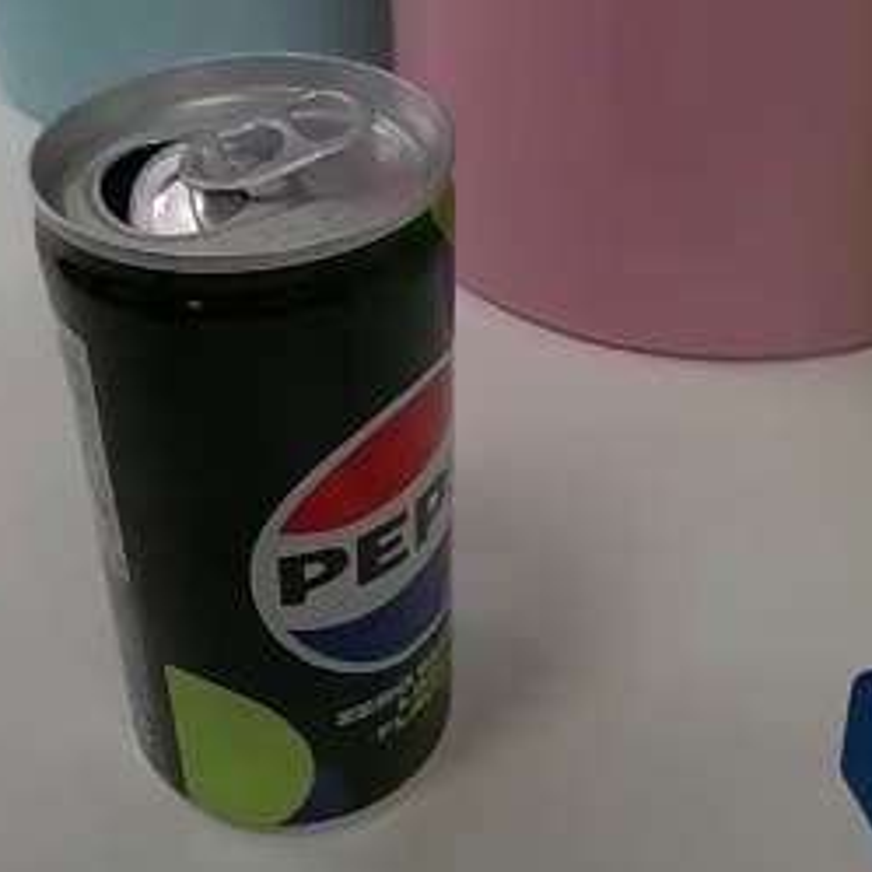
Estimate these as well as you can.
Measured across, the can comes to 4.6 cm.
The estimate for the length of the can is 10.9 cm.
